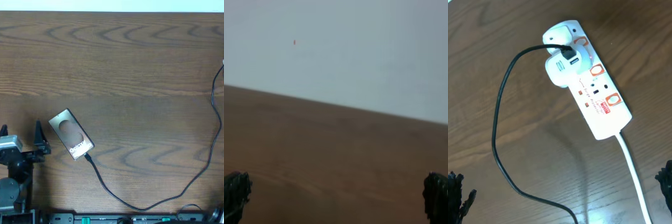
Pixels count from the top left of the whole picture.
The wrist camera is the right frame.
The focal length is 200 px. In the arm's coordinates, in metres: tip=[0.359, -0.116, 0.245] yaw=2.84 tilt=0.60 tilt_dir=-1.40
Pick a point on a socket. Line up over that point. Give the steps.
Socket: pixel (596, 99)
Where the gripper would land: (599, 147)
Gap right in the image ≈ -0.001 m
Gap up in the image ≈ 0.076 m
Image right, in the arm's axes = (cos(yaw), sin(yaw)) = (cos(2.84), sin(2.84)) = (-0.955, 0.297)
Image up, in the arm's axes = (-sin(yaw), cos(yaw)) = (-0.297, -0.955)
Move = gap right × image right + gap up × image up = -0.001 × (-0.955, 0.297) + 0.076 × (-0.297, -0.955) = (-0.022, -0.073) m
Target = tip + move = (0.359, -0.116) + (-0.022, -0.073) = (0.337, -0.189) m
Length of the move = √((-0.022)² + (-0.073)²) = 0.076 m
Lined up before moving (within 0.02 m)? 0.076 ≥ 0.02, so no
